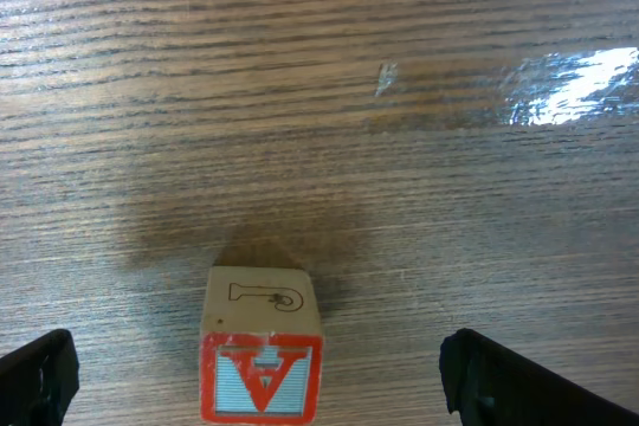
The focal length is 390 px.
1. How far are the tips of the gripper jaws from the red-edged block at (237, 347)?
0.3 inches
